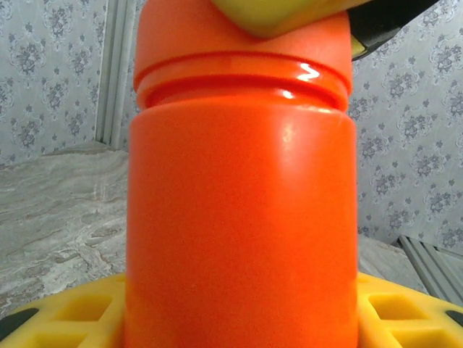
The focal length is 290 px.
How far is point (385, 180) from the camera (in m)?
0.600
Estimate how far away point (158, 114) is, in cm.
5.1
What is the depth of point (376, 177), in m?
0.603
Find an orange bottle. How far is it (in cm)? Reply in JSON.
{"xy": [241, 233], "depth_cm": 4.7}
